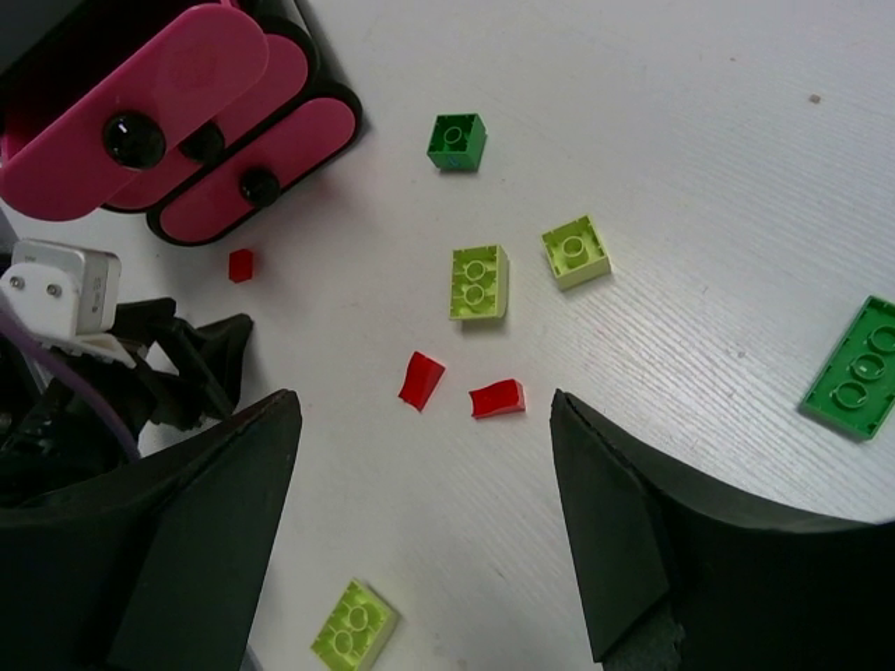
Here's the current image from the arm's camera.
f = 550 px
**Relative to the drawer knob at x=134, y=146, how far left/right, up/down and forward/back is the red lego at x=424, y=371, using the camera's directions? I need it in mm. A rough figure will do. Use signs: + is right and up and forward.**
[152, -123, 57]

**with the small dark green lego at x=457, y=136 as reference, is the red lego at x=424, y=371 up or down in the image**
down

**For a robot that picked up the drawer knob, which way would it carry it to reach the small dark green lego at x=457, y=136, left or right in the frame?**
right

